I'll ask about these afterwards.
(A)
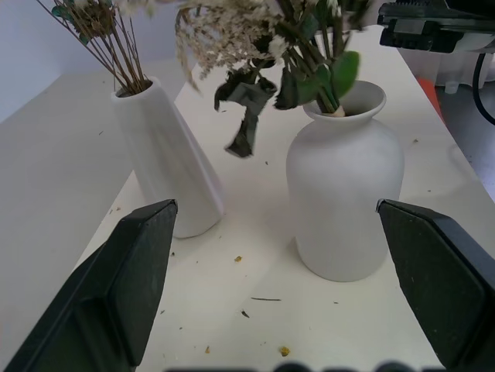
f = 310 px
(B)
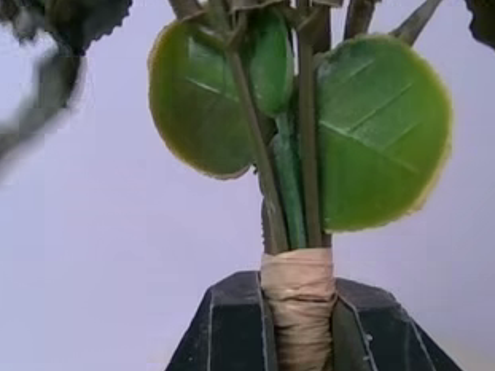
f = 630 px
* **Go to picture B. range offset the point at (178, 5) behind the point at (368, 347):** 0.032 meters.
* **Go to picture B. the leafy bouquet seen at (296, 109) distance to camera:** 0.094 meters.
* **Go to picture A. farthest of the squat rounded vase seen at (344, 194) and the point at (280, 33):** The squat rounded vase seen at (344, 194).
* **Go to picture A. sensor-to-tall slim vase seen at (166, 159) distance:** 0.245 meters.
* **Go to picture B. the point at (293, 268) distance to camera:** 0.090 meters.
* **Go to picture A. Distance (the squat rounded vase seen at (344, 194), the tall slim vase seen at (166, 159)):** 0.141 meters.
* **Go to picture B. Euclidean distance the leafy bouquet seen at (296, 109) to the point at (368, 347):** 0.038 meters.
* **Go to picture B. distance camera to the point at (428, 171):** 0.093 meters.
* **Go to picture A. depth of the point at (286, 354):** 0.204 meters.
